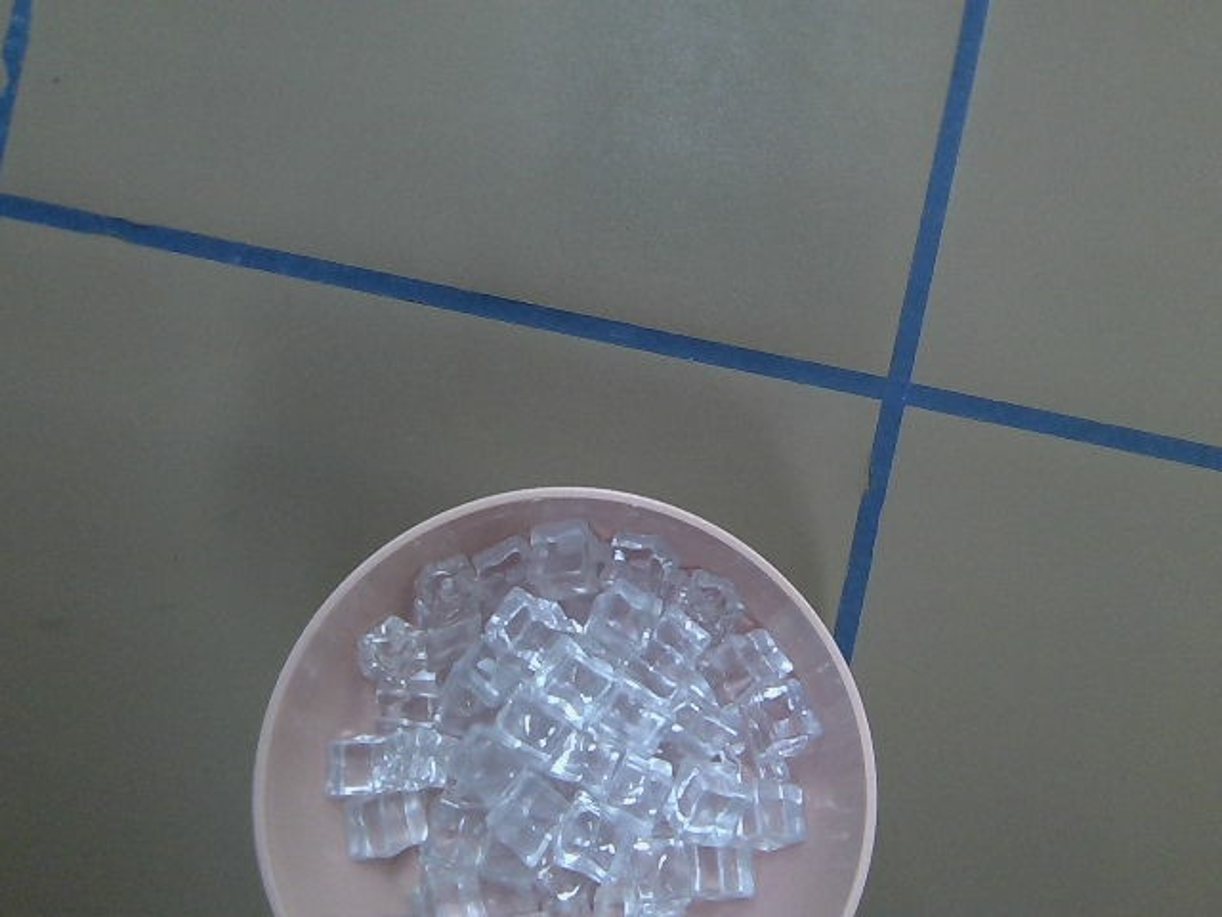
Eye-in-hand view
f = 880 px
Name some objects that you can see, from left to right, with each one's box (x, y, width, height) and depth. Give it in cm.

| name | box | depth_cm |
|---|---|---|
| pink bowl | [252, 487, 624, 430] | 31.1 |
| clear plastic cube | [346, 791, 82, 69] | 33.0 |
| clear plastic cube | [357, 615, 71, 67] | 33.4 |
| clear plastic cube | [414, 554, 65, 76] | 33.5 |
| clear plastic cube | [451, 726, 82, 80] | 32.6 |
| clear plastic cube | [485, 586, 94, 71] | 33.1 |
| clear plastic cube | [487, 770, 82, 97] | 32.2 |
| clear plastic cube | [496, 686, 79, 80] | 32.6 |
| clear plastic cube | [527, 520, 78, 80] | 33.5 |
| clear plastic cube | [554, 791, 82, 92] | 32.6 |
| clear plastic cube | [584, 581, 79, 76] | 32.4 |
| clear plastic cube | [603, 533, 75, 61] | 33.5 |
| clear plastic cube | [603, 755, 71, 78] | 32.6 |
| clear plastic cube | [624, 837, 71, 78] | 32.9 |
| clear plastic cube | [668, 760, 82, 86] | 32.5 |
| clear plastic cube | [668, 569, 79, 73] | 33.5 |
| clear plastic cube | [693, 846, 63, 56] | 33.1 |
| clear plastic cube | [699, 629, 93, 76] | 33.2 |
| clear plastic cube | [741, 678, 82, 80] | 33.0 |
| clear plastic cube | [741, 779, 65, 73] | 33.0 |

